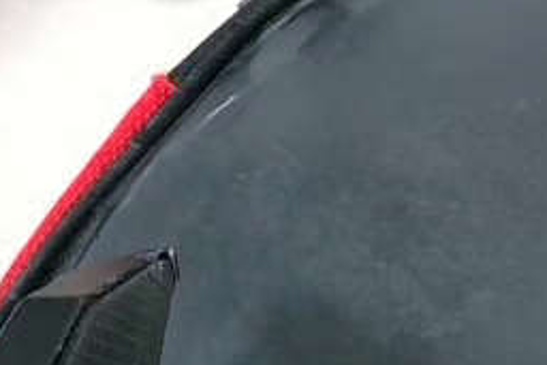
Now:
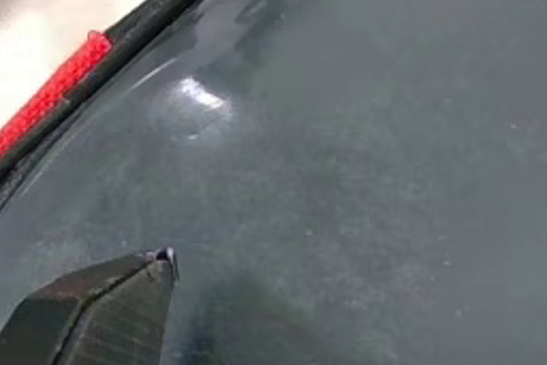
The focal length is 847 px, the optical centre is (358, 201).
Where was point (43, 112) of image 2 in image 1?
[115, 157]
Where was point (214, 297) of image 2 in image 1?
[290, 329]
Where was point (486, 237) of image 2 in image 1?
out of view
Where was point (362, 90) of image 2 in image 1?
[422, 114]
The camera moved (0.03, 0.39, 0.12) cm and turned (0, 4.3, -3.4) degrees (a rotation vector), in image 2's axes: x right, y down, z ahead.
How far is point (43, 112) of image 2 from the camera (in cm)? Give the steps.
Same point in image 1: (115, 157)
Lens distortion: small
With the camera's turn undone = (115, 157) rotated by (0, -4.3, 3.4) degrees = (48, 139)
Shift in y = 139 - 112 = 27 px
Pixels from centre = 139 - 201 = -62 px
Depth = (focal length * move down - pixels from centre * move ahead) / shift = (847 * 0.39 - (-62) * 0.12) / 27 = (330.33 - (-7.44)) / 27 = 337.77 / 27 = 12.5 cm
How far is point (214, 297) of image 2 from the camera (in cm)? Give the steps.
Same point in image 1: (290, 329)
Lens distortion: small
With the camera's turn undone = (290, 329) rotated by (0, -4.3, 3.4) degrees = (218, 324)
Shift in y = 324 - 297 = 27 px
Pixels from centre = 324 - 201 = 123 px
Depth = (focal length * move down - pixels from centre * move ahead) / shift = (847 * 0.39 - 123 * 0.12) / 27 = (330.33 - 14.76) / 27 = 315.57 / 27 = 11.7 cm
